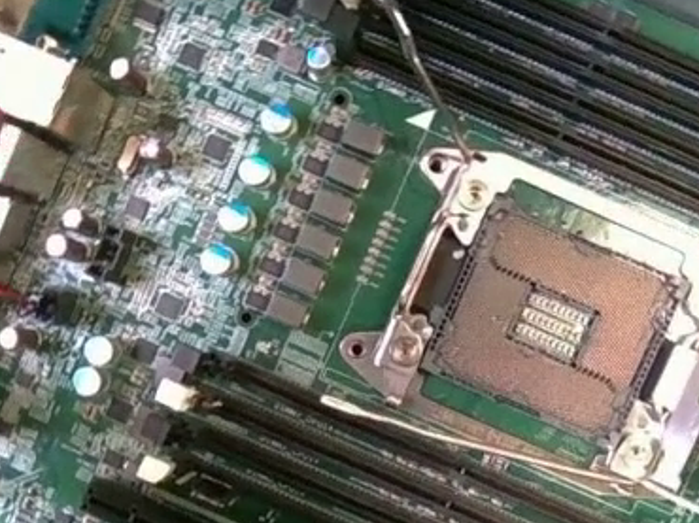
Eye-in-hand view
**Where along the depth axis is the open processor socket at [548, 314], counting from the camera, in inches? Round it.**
About 8in from the camera.

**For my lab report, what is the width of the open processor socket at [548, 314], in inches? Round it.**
That'd be about 2in.

